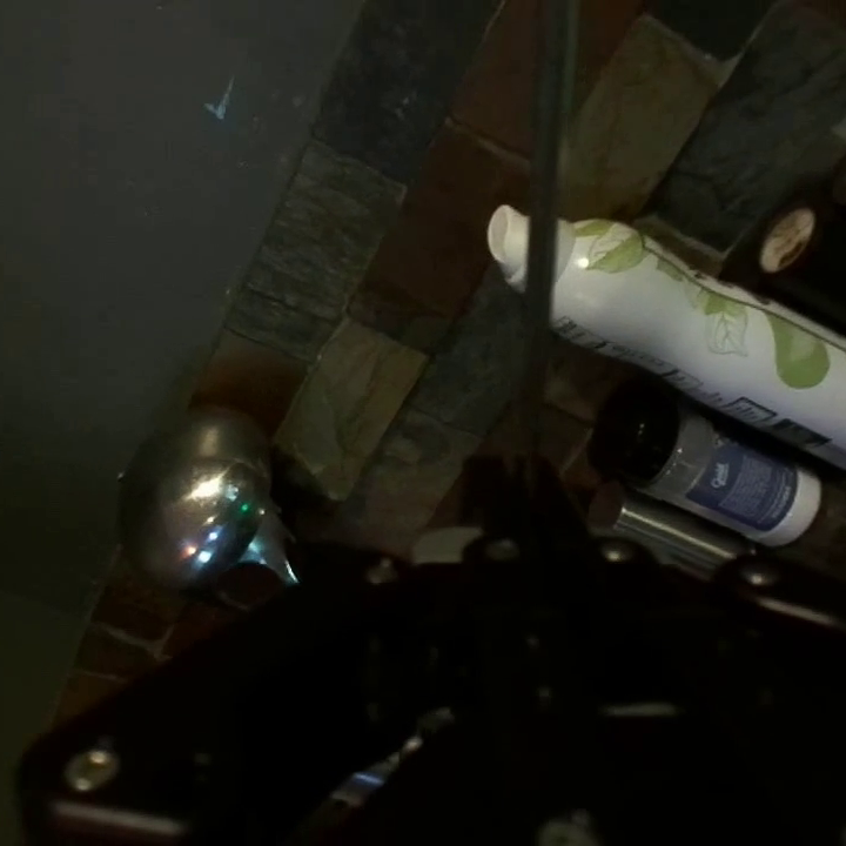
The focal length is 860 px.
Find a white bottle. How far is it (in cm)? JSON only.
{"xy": [731, 334], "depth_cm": 35.5}
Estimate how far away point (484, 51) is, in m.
0.345
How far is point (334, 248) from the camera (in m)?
0.390
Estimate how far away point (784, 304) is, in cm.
37.1
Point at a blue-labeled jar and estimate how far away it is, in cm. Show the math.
Pixel: (736, 482)
Opposite edges: (602, 414), (806, 528)
Span in the image = √((806 - 602)² + (528 - 414)²) = 234 px
Physical span ≈ 11.0 cm
Distance = focal length · physical span / span in the image = 860 · 11.0 / 234 = 40.4 cm
